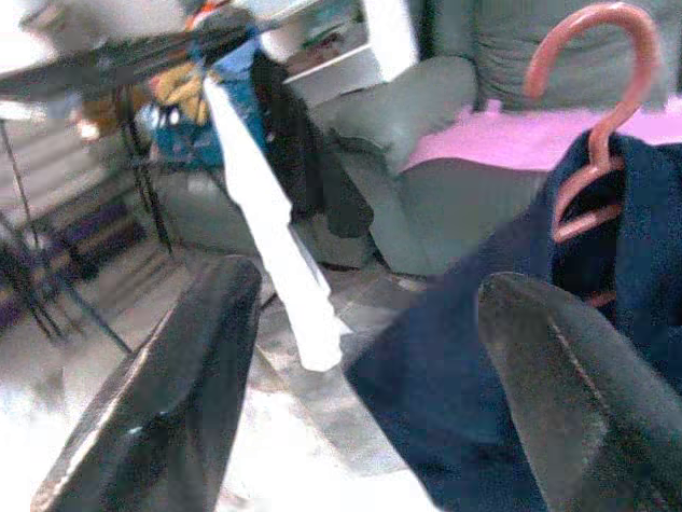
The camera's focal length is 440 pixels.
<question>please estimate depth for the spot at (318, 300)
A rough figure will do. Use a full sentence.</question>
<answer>The spot at (318, 300) appears at a camera distance of 104cm.</answer>
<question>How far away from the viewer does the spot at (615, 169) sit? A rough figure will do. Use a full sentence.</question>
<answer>The camera is separated from the spot at (615, 169) by 22cm.</answer>
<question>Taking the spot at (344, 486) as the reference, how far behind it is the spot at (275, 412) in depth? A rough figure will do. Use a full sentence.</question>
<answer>The difference in camera distance, the spot at (275, 412) minus the spot at (344, 486), is 20cm.</answer>
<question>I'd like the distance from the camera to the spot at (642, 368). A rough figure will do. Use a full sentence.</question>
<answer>The camera sees the spot at (642, 368) at a depth of 6cm.</answer>
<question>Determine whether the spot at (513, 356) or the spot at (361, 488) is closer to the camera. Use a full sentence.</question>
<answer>Comparing how far the spot at (513, 356) and the spot at (361, 488) are from the camera, the nearer is the spot at (513, 356).</answer>
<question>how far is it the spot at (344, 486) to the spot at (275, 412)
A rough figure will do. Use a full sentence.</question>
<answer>In the real scene, the spot at (344, 486) and the spot at (275, 412) are separated by 28cm, point to point.</answer>
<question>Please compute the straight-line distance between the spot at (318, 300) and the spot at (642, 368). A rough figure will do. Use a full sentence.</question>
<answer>The actual distance between the spot at (318, 300) and the spot at (642, 368) is close to 99cm.</answer>
